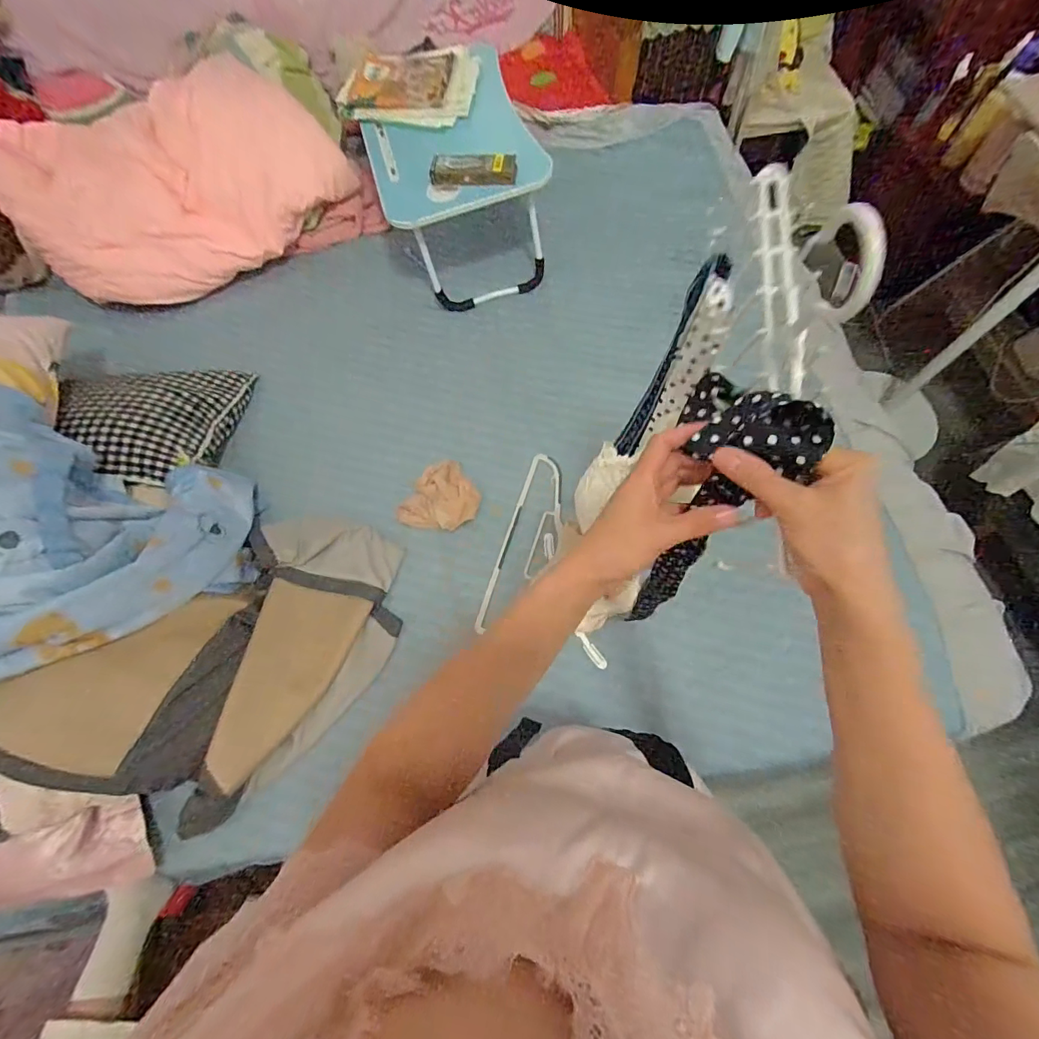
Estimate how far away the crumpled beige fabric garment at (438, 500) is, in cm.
98.9
